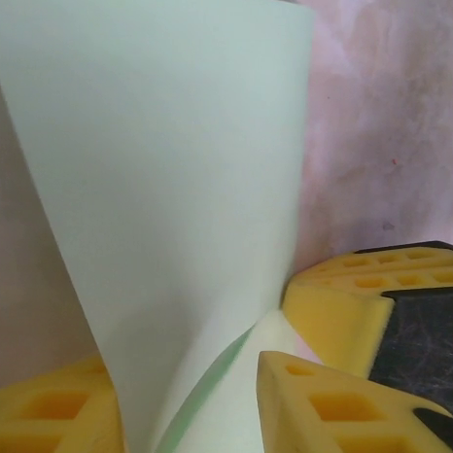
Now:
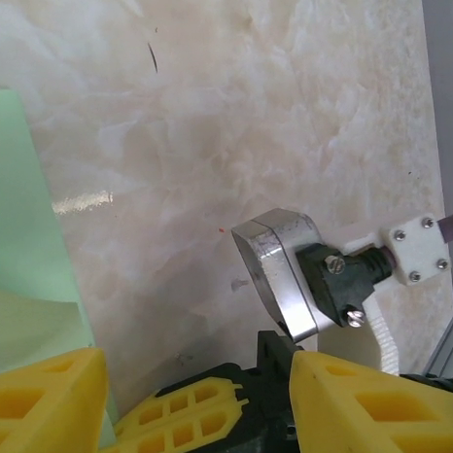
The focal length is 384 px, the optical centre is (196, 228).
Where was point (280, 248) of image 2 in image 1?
moved
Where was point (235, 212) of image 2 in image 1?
[408, 149]
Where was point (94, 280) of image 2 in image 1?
[295, 158]
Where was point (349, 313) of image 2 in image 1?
moved
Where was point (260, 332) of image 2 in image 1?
moved
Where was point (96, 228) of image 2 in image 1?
[312, 103]
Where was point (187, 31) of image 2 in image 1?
out of view
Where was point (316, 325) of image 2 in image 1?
moved
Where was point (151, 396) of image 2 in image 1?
moved
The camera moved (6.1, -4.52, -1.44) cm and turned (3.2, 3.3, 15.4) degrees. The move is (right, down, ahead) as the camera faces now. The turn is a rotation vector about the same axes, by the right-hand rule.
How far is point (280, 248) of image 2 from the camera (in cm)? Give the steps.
In image 1: it moved, so can't triangulate
Depth: about 12.1 cm
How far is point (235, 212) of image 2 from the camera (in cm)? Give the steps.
In image 1: (408, 149)
Lens distortion: small
With the camera's turn undone = (408, 149) rotated by (-3.2, -3.3, -15.4) degrees = (353, 125)
Disparity in x = 353 - 235 = 118 px
Pixels from centre = 353 - 196 = 157 px
Depth = (focal length * move right - pixels from centre * move ahead) / disparity = (384 * 6.1 - 157 * (-1.44)) / 118 = (2342.4 - (-226.08)) / 118 = 2568.48 / 118 = 21.8 cm
